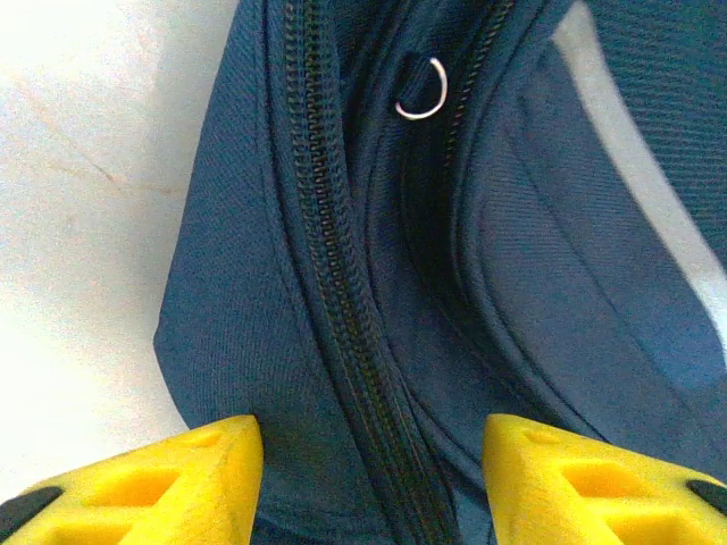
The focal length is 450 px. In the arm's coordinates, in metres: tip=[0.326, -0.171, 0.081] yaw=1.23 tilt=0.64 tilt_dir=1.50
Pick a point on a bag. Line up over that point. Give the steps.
Bag: at (511, 285)
Spot straight below the gripper: (371, 438)
Gap right in the picture ≈ 0.072 m
Gap up in the picture ≈ 0.014 m
Picture right, in the arm's axes = (cos(yaw), sin(yaw)) = (cos(1.23), sin(1.23)) = (0.334, 0.942)
Picture up, in the arm's axes = (-sin(yaw), cos(yaw)) = (-0.942, 0.334)
Move = gap right · picture right + gap up · picture up = 0.072 · (0.334, 0.942) + 0.014 · (-0.942, 0.334) = (0.011, 0.072) m
New position = tip + move = (0.326, -0.171) + (0.011, 0.072) = (0.337, -0.099) m
Distance to move = √(0.011² + 0.072²) = 0.073 m
Lined up before the move (within 0.02 m)? 0.073 ≥ 0.02, so no
